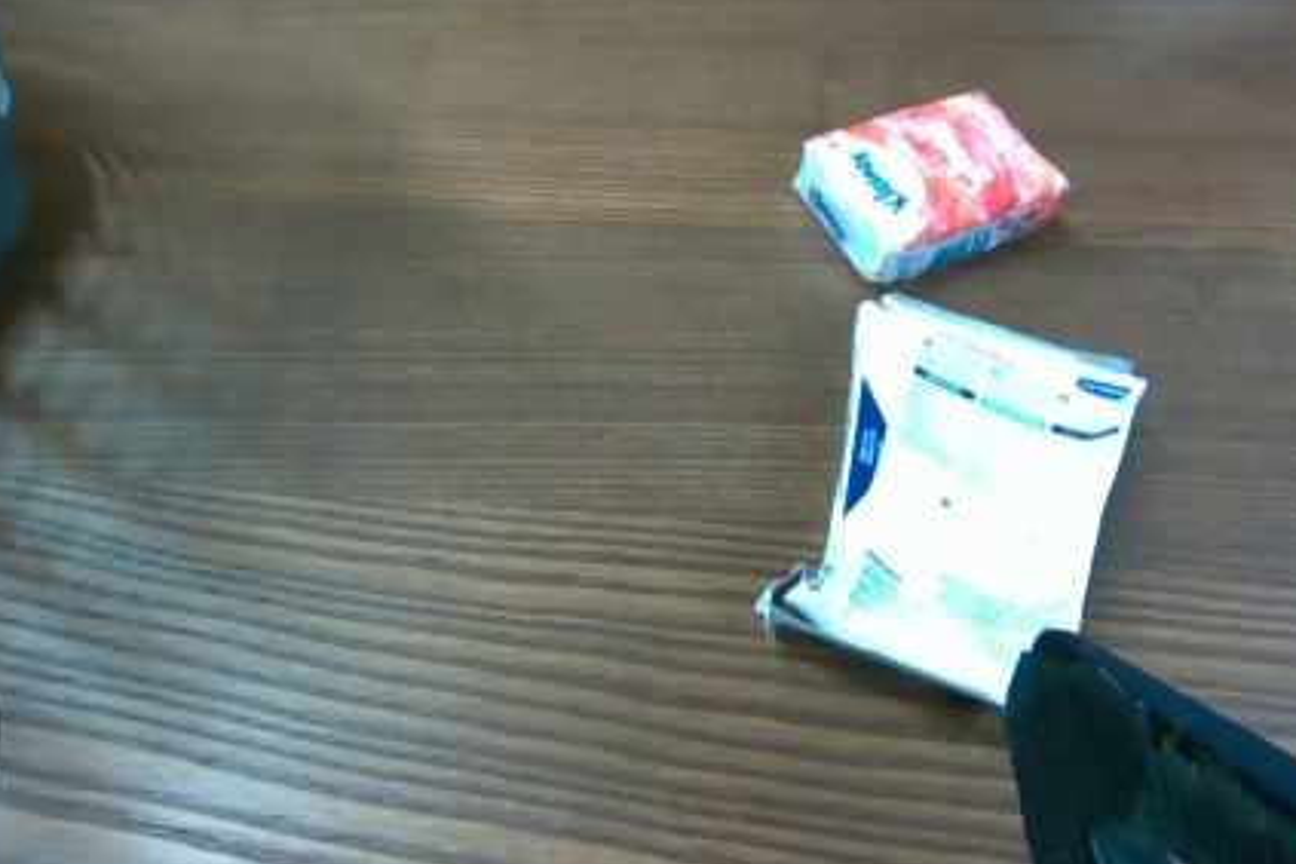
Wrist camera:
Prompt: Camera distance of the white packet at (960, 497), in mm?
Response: 271

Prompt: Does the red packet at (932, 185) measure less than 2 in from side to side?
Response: No

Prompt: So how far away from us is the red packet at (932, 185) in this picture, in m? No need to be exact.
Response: 0.33

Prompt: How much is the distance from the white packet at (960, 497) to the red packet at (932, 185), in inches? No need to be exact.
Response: 4

